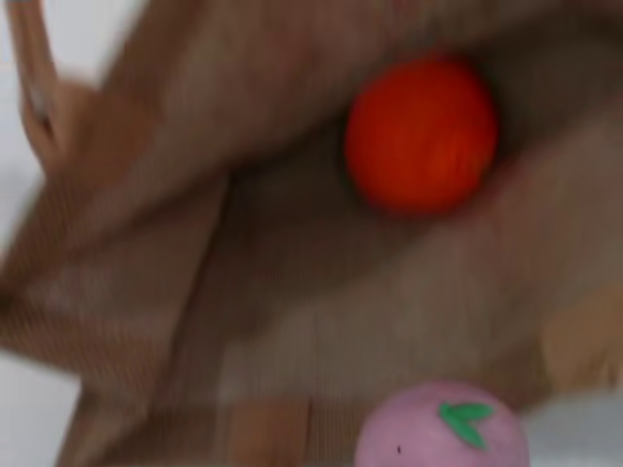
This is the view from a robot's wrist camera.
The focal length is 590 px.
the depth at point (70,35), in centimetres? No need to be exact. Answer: 51 centimetres, roughly.
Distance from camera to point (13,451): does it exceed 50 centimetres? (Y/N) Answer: N
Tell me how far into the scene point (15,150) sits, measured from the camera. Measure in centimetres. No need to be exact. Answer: Around 44 centimetres.
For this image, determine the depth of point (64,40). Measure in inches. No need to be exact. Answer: Point (64,40) sits about 20 inches away.
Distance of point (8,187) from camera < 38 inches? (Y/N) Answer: Y
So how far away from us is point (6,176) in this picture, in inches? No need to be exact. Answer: Depth: 17 inches.
